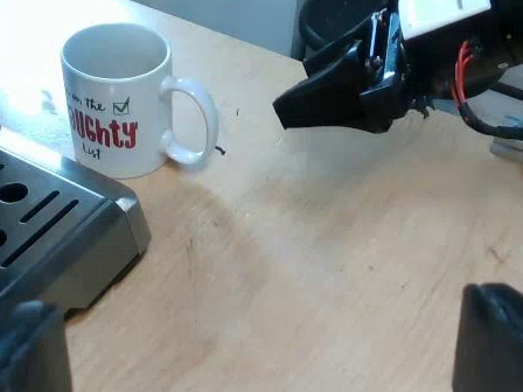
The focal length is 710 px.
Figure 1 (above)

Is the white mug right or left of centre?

Left

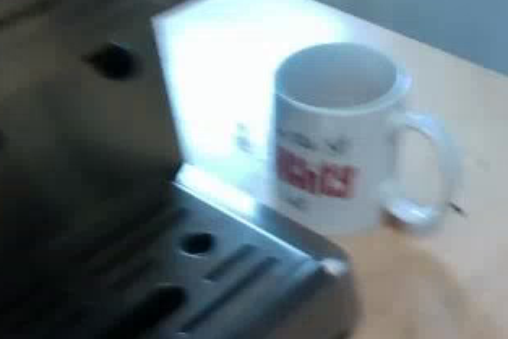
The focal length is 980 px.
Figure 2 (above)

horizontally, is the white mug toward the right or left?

Right

